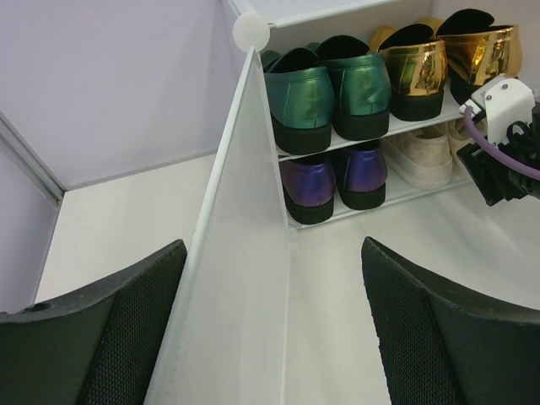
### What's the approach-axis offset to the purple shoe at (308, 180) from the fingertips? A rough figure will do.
That'd be 257 millimetres.

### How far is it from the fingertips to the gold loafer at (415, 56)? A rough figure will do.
I'd put it at 393 millimetres.

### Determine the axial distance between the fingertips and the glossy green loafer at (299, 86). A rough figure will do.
Still 272 millimetres.

